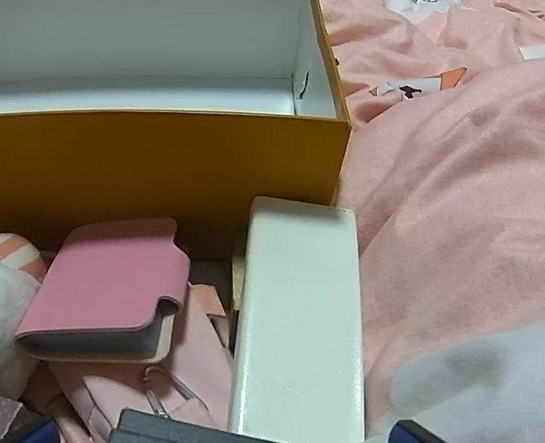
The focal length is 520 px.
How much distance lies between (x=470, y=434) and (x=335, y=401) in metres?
0.072

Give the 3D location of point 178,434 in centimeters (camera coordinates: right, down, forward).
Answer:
(-3.2, 7.3, 17.1)

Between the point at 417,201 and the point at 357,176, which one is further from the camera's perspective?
the point at 357,176

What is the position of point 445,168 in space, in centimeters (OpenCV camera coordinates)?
(9.7, -3.2, 28.9)

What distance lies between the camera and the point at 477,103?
12.44 inches

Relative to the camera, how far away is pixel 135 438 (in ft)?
0.548

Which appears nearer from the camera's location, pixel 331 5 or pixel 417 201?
pixel 417 201

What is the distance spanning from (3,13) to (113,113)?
0.258 m

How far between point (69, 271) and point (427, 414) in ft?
0.636

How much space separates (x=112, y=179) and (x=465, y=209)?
0.190m

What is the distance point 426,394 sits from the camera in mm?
201

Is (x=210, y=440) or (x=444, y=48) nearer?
(x=210, y=440)

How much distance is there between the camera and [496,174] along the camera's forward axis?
0.895ft

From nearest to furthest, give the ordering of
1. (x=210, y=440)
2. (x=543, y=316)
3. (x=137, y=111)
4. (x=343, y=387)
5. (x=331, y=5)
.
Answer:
(x=210, y=440), (x=543, y=316), (x=343, y=387), (x=137, y=111), (x=331, y=5)

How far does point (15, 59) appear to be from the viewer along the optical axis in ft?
1.454

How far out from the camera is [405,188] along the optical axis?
30.9 centimetres

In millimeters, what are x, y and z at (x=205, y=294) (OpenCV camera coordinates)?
(-38, 42, 301)

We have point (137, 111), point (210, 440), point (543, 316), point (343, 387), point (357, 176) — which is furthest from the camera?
point (357, 176)

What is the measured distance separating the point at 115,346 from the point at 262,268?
0.271 ft

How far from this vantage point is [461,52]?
0.531 m

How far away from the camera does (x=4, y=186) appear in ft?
0.934

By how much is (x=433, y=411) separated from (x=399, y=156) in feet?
0.596

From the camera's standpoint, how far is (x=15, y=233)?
312mm
